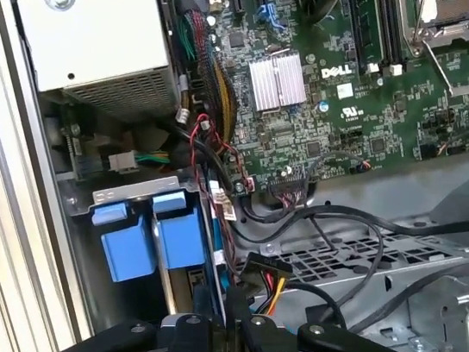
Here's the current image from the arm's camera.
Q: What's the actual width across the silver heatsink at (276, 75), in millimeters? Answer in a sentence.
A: The silver heatsink at (276, 75) is roughly 44 mm across.
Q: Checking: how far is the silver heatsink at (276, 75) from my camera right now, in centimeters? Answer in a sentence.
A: The silver heatsink at (276, 75) is at a depth of 29.3 cm.
